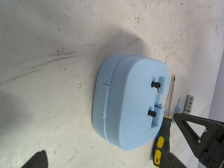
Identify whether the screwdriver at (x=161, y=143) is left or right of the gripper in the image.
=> right
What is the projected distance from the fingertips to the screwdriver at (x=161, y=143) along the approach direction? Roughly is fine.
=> 12cm
